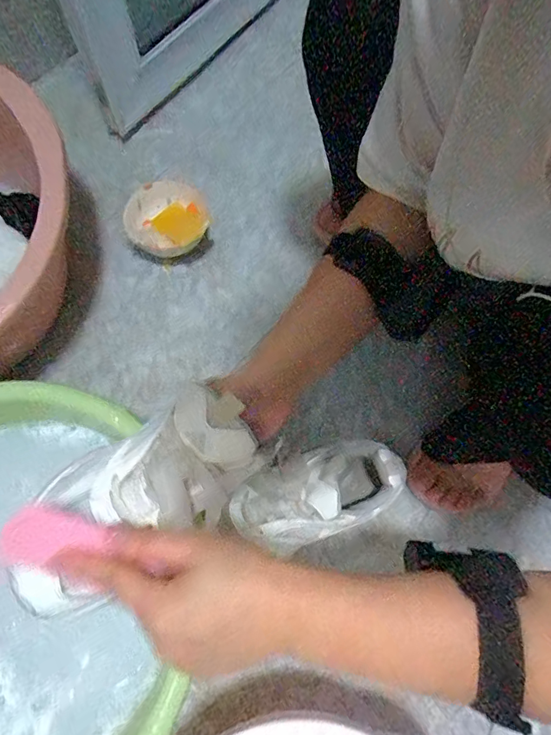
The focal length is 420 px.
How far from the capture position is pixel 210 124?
2.298ft

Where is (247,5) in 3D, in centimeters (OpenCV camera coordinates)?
(-4.8, -61.8, 72.6)

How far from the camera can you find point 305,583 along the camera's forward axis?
24.1 centimetres

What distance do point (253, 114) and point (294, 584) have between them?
0.736 meters

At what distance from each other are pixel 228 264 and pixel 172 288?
8.9 centimetres

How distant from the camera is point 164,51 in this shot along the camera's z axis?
25.31 inches

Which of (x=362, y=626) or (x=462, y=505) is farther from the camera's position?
(x=462, y=505)

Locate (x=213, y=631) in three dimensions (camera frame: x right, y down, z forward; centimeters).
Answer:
(-3.3, 13.9, 22.4)

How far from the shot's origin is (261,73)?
75.1cm

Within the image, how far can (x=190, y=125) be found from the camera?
69.3 cm

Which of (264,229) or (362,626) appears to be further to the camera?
(264,229)

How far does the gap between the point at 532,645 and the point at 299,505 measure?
229 millimetres

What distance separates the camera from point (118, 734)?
0.362m

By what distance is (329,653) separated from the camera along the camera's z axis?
8.88 inches

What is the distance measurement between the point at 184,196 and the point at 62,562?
535 mm

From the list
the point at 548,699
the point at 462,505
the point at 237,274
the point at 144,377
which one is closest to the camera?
the point at 548,699

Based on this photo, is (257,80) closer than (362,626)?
No

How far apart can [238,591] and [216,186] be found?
59.5cm

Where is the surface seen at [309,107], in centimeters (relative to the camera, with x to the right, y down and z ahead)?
(5.8, -44.8, 73.4)

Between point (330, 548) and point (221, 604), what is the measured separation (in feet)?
0.940

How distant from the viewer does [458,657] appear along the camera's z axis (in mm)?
212

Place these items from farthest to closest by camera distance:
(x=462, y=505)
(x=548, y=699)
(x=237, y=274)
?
1. (x=237, y=274)
2. (x=462, y=505)
3. (x=548, y=699)

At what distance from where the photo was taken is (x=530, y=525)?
1.658 ft
